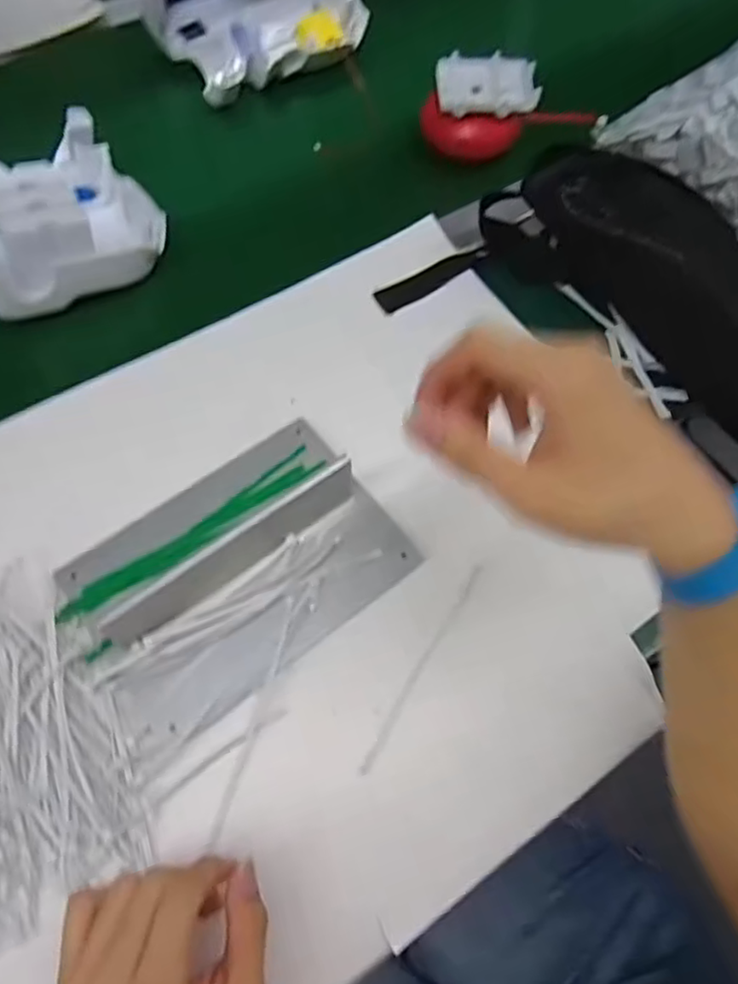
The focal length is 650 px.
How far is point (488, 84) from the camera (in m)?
0.571
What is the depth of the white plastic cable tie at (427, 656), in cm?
44.3
